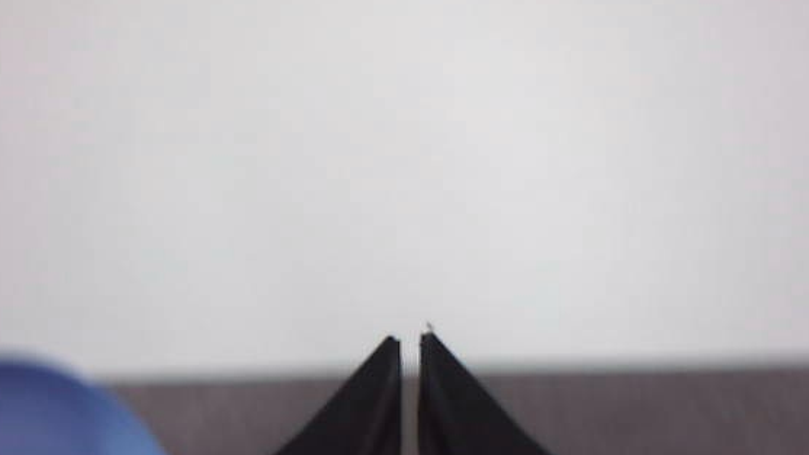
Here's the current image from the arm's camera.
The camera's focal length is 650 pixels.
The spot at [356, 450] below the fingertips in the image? Yes
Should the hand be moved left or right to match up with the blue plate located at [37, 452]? Left
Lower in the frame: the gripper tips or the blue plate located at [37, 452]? The blue plate located at [37, 452]
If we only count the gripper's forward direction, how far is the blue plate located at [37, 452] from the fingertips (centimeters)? 16.9 centimeters
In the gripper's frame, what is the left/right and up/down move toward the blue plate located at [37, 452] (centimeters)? 19.4 centimeters to the left; 17.5 centimeters down
